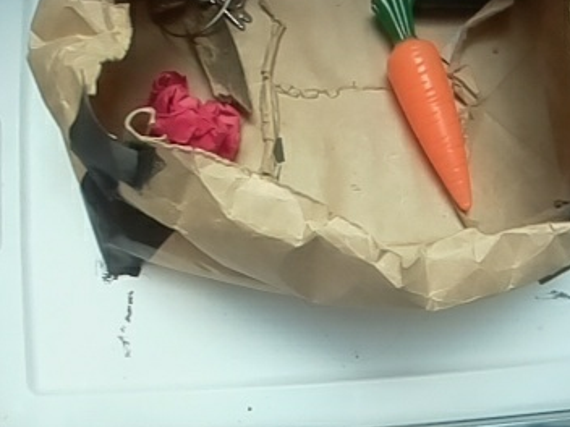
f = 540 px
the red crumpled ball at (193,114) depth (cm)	28.2
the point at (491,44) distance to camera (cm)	31.1
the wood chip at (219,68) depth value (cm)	31.2
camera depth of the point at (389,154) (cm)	30.3
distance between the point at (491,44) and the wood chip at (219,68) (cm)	15.4
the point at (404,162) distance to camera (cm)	30.2
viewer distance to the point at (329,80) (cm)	31.5
